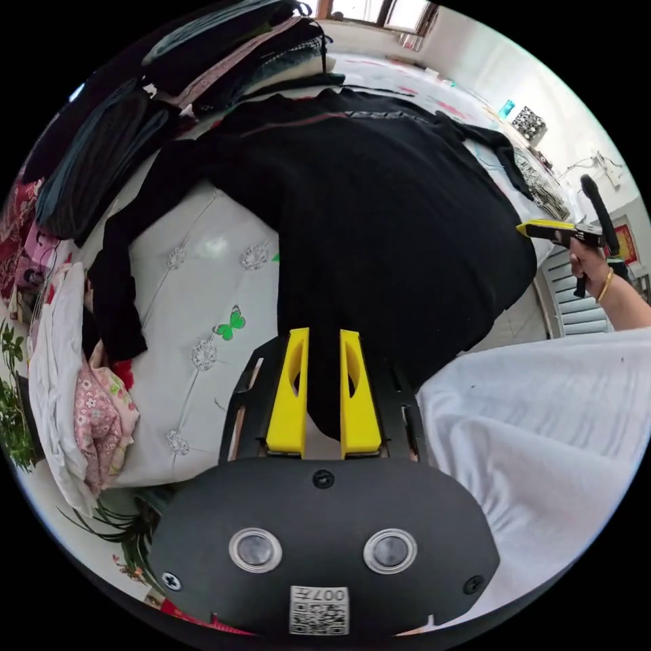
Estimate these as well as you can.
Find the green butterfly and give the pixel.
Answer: column 232, row 324
